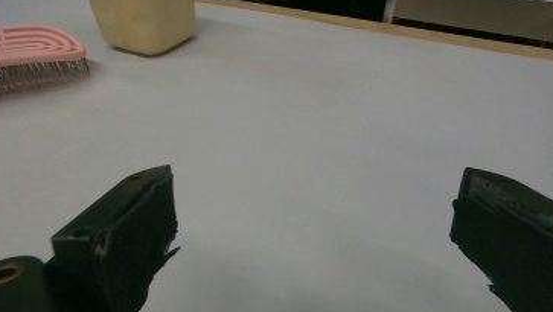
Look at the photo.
Input: What distance is pixel x=319, y=197 from the camera at (centimeters)?
Output: 19.5 cm
Input: Check if pixel x=226, y=143 is closer to camera than pixel x=160, y=289.
Output: No
Input: depth from camera for pixel x=523, y=251
In centimeters, please.
Output: 6.7 cm
Input: What depth does the camera see pixel x=142, y=34 at (centimeters)?
Output: 32.6 cm
Input: does pixel x=226, y=128 sit closer to the lens than pixel x=331, y=55 does
Output: Yes
Input: how far away is pixel x=226, y=143 from pixel x=226, y=128
In centimeters, please.
Output: 1.8 cm
